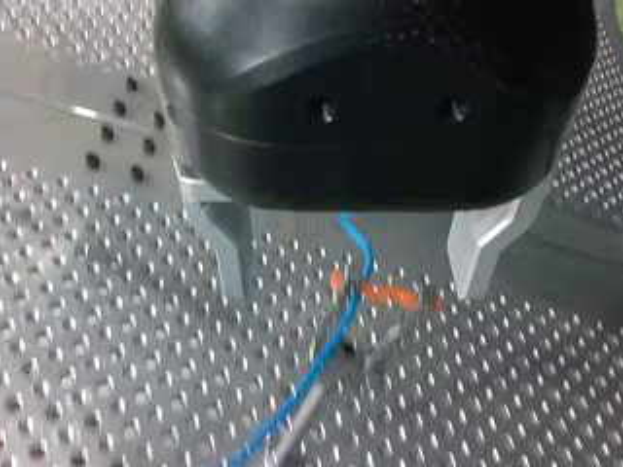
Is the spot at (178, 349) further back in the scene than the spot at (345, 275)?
nope
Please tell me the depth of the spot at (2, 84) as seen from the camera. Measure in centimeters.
43.8
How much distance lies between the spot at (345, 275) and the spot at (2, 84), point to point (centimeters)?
28.8
